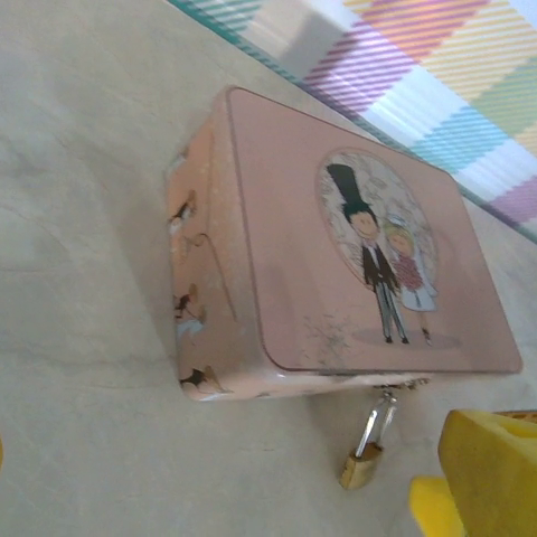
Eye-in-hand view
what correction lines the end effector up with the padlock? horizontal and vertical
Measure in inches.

3.8 right, then 6.6 down

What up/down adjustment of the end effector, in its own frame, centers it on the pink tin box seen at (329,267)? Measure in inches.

1.4 down

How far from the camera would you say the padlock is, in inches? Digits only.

11.2

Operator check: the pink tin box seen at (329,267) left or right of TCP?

right

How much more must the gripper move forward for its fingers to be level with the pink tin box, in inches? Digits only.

6.1

